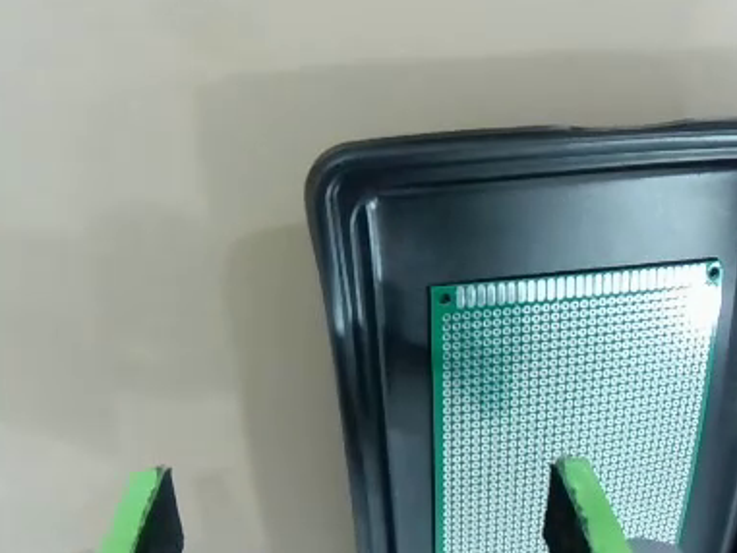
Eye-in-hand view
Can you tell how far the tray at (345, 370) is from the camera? ~137 mm
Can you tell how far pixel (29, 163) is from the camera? ~146 mm
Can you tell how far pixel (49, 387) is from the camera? ~164 mm
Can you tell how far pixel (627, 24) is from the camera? ~150 mm
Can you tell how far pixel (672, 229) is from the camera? ~167 mm
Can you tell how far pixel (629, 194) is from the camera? ~163 mm
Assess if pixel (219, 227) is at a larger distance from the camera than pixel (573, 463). yes
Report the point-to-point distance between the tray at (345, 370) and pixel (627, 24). ~103 mm
